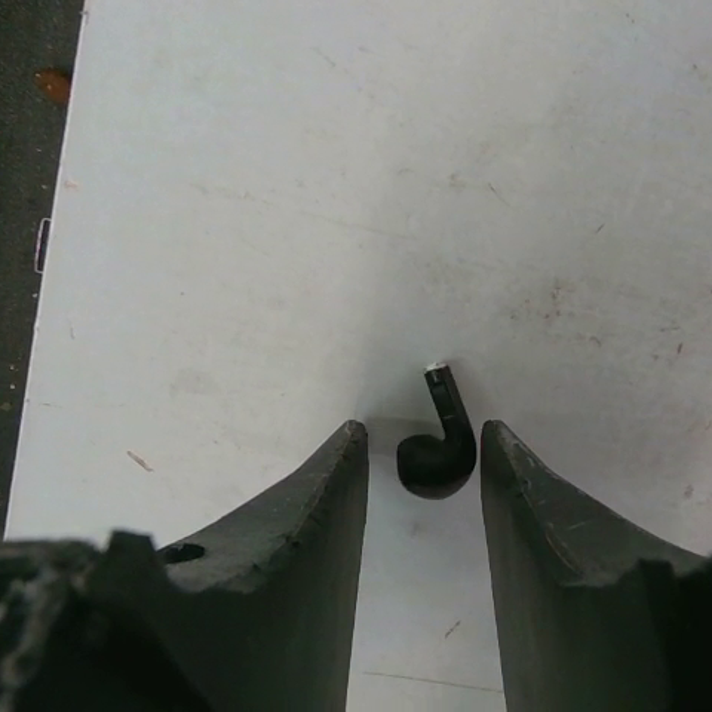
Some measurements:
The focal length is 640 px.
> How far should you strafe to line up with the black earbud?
0.3 centimeters right
